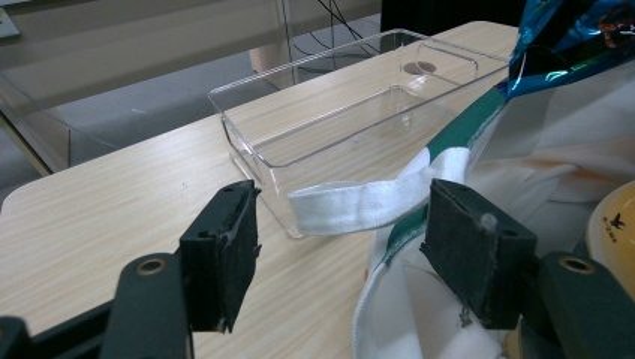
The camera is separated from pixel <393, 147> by 336 mm.
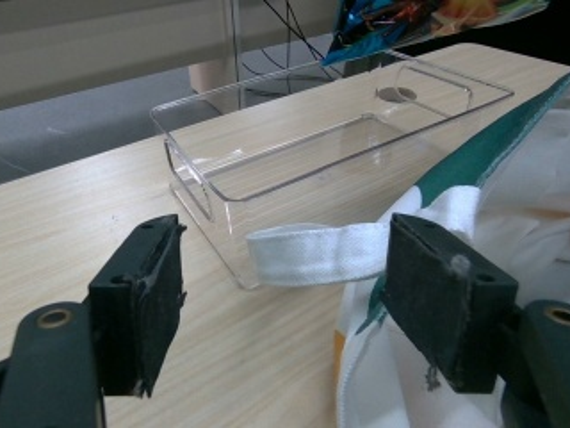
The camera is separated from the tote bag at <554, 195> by 253 mm.
